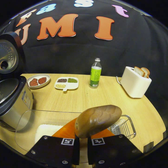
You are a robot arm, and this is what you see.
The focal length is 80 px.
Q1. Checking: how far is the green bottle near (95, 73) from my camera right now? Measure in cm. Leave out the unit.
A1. 43.9

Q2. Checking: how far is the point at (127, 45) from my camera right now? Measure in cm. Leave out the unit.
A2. 55.1

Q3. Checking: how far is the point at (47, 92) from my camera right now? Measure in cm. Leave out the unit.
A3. 43.5

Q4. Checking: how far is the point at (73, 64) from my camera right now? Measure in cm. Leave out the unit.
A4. 67.7

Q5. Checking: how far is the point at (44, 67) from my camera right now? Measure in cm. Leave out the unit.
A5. 67.7

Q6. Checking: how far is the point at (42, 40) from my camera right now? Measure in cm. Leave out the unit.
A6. 49.6

